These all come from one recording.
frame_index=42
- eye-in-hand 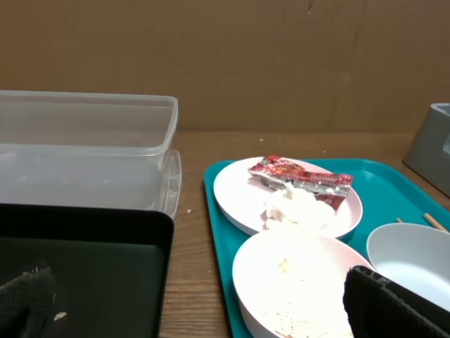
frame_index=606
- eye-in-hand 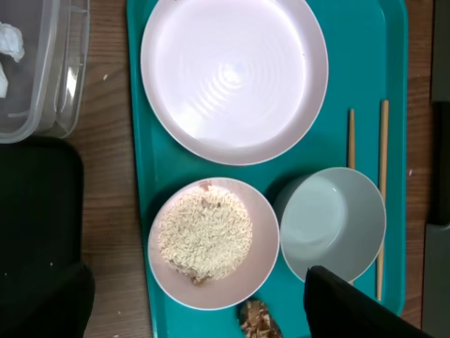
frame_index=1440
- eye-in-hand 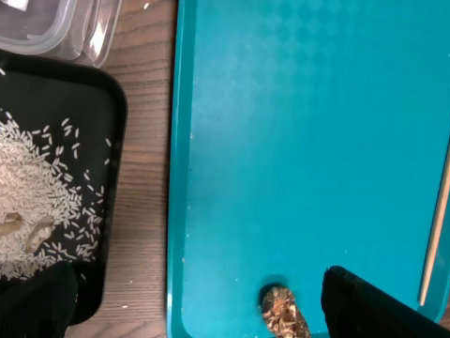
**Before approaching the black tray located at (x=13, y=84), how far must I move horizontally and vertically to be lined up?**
left by 13.6 cm, up by 3.1 cm

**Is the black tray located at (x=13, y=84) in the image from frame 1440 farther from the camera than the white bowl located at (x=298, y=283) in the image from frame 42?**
no

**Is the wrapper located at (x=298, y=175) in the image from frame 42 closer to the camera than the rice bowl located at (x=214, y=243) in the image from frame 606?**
no

